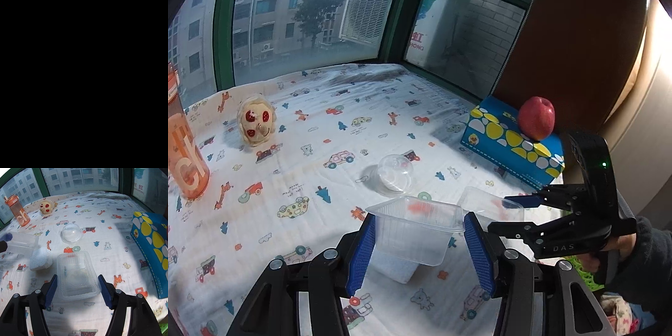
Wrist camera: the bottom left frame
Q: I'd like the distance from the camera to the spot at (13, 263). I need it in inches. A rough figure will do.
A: 8 inches
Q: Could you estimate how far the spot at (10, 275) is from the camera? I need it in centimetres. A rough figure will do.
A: 19 centimetres
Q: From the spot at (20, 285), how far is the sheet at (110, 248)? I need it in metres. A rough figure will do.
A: 0.28 metres
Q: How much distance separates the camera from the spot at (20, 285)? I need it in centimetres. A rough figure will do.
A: 17 centimetres
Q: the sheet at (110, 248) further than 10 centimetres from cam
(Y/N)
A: Y
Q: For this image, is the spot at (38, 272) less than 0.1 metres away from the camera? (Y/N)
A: N
